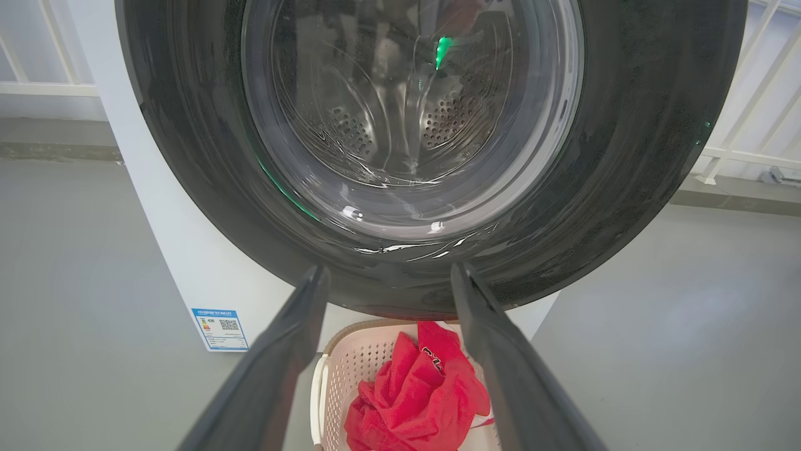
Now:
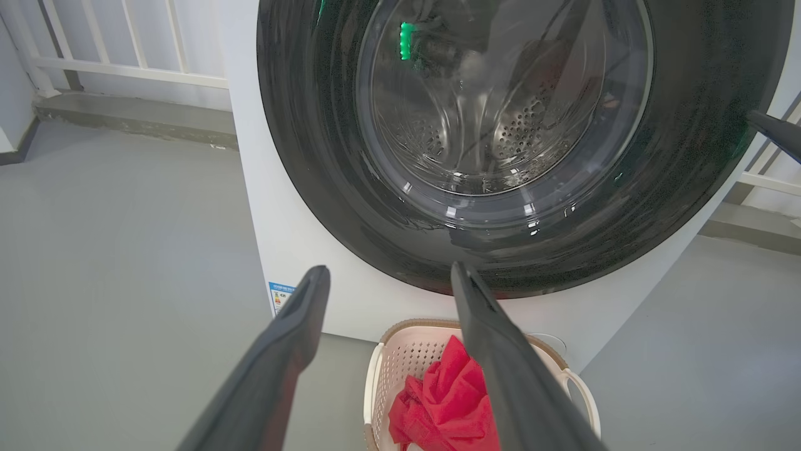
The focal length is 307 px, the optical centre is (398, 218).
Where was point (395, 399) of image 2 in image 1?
[350, 408]
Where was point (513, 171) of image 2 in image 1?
[441, 161]
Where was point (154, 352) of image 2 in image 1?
[67, 408]
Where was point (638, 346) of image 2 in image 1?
[576, 313]
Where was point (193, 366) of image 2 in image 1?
[116, 416]
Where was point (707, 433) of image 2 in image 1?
[645, 383]
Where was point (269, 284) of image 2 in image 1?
[192, 311]
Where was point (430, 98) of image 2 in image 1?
[349, 90]
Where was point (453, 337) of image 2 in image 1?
[401, 333]
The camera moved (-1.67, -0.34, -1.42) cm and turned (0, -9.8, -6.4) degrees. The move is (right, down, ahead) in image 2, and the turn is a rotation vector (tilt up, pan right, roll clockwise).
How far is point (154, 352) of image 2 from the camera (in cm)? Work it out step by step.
Same point in image 1: (67, 408)
Lens distortion: too large to triangulate
Depth by eye ≈ 45.7 cm
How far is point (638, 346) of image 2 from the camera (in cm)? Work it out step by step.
Same point in image 1: (576, 313)
Lens distortion: small
Corrected for the turn = (576, 313) rotated by (0, 9.8, 6.4) degrees = (641, 350)
Disparity in y = 350 − 346 = 4 px, too small to triangulate
Depth by eye ≈ 59.4 cm
